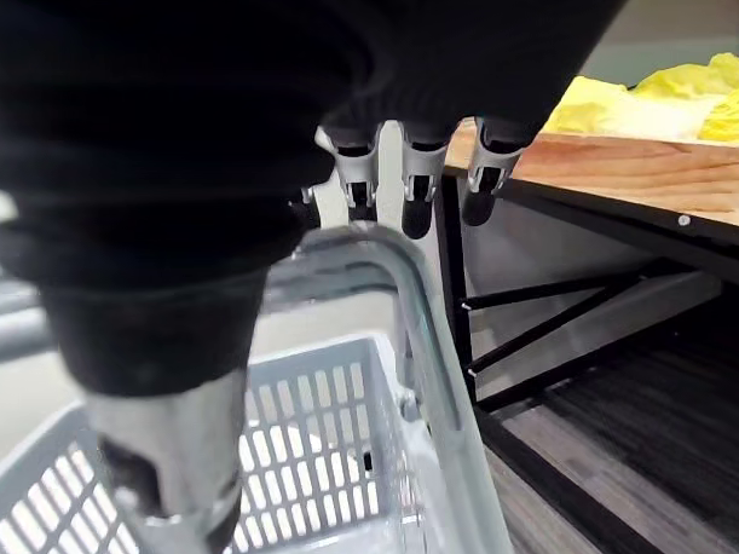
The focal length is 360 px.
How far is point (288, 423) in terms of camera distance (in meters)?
0.322

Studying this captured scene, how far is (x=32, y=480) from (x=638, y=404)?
1308mm

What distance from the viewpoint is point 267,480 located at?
0.332 metres

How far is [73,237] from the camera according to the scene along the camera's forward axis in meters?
0.050

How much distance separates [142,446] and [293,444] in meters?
0.288

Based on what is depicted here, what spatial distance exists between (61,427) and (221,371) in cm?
29.4

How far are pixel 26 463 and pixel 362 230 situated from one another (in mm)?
296

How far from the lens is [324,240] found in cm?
11.9

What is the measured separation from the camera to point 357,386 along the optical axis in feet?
1.057

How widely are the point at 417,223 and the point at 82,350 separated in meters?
0.167

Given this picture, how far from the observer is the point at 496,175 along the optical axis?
0.551 ft

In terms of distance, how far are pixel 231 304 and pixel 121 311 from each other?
16 mm

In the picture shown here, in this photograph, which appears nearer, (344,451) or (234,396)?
(234,396)

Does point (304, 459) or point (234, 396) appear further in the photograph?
point (304, 459)

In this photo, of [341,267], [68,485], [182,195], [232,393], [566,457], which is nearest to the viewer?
[182,195]

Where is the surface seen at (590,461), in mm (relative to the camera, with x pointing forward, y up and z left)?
(899, -457, -548)

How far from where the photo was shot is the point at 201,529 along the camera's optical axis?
89 mm

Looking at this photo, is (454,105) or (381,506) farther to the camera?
(381,506)

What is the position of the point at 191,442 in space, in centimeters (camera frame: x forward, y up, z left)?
(7.1, -3.3, 3.6)

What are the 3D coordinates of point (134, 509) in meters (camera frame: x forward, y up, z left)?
(0.081, -0.055, 0.055)

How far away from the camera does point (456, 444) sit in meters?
0.119

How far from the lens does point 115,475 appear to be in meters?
0.076

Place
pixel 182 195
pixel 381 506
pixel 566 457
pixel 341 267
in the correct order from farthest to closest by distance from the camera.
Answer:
1. pixel 566 457
2. pixel 381 506
3. pixel 341 267
4. pixel 182 195
